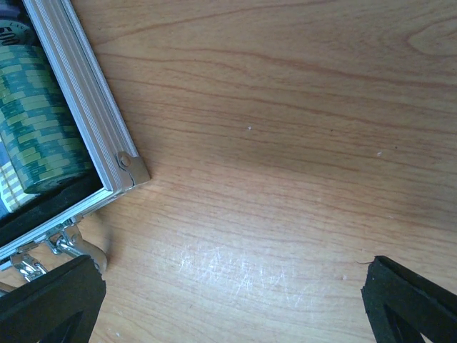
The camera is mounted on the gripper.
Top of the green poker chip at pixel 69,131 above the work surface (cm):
4.5
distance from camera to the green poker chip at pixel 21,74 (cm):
13.4
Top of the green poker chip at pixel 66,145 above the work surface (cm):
4.5
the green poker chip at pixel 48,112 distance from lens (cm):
13.6
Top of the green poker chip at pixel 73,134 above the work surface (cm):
4.5
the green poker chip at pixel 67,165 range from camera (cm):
13.5
